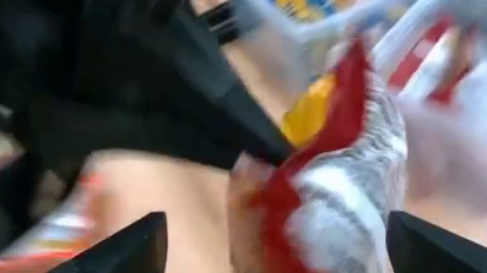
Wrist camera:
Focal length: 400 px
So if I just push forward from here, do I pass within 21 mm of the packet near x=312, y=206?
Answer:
yes
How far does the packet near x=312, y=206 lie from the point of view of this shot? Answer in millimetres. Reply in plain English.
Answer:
112 mm.
